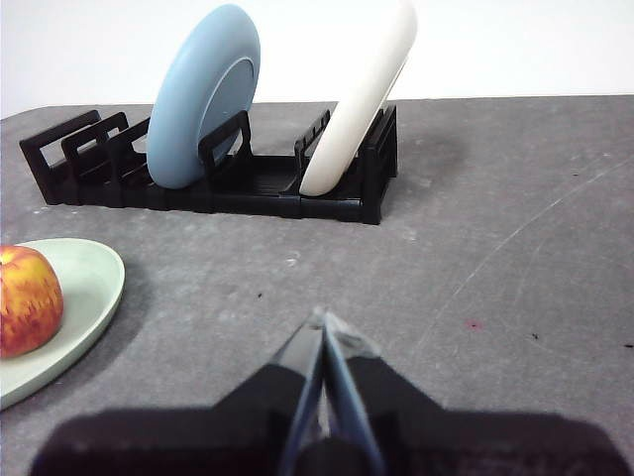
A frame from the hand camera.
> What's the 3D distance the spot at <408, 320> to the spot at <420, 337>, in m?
approx. 0.018 metres
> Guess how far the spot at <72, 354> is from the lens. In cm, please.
approx. 29.3 centimetres
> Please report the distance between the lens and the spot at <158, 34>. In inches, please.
approx. 31.8 inches
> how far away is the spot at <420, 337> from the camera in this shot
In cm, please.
approx. 29.6 centimetres
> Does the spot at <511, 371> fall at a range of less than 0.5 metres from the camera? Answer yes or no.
yes
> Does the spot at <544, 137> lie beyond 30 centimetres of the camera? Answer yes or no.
yes
